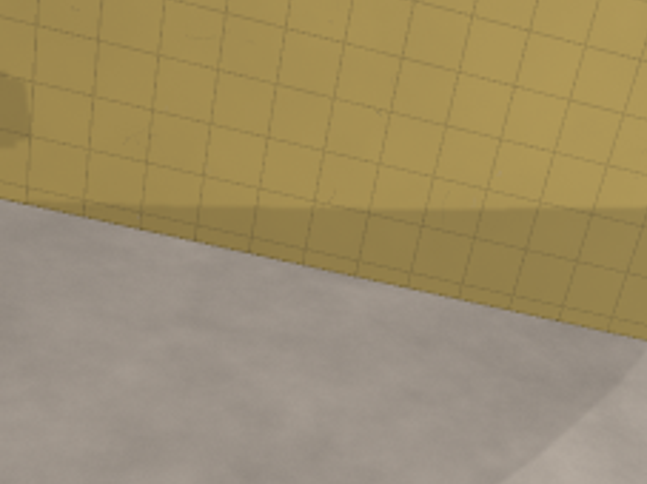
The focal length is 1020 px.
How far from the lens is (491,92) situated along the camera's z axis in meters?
0.38

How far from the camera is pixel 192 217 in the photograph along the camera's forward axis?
1.391 feet

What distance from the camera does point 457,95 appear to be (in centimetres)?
38.6

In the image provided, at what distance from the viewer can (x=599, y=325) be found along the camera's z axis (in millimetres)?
416

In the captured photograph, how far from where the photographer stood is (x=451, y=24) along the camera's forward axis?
0.38 metres

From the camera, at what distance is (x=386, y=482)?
1.660ft
